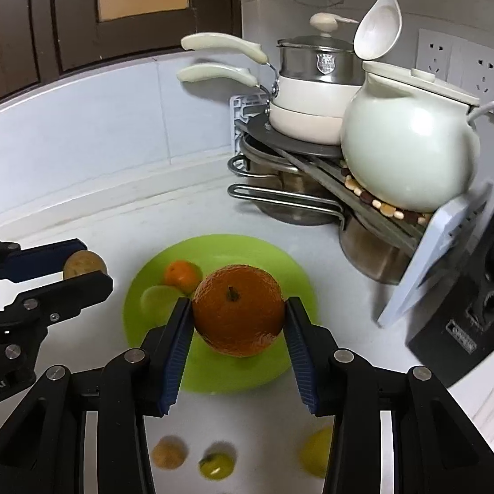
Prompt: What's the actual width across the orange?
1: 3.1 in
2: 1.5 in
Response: 2: 1.5 in

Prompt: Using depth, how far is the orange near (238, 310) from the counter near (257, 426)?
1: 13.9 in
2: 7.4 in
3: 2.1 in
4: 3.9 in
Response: 2: 7.4 in

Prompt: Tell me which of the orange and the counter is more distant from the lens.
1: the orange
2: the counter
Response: 2: the counter

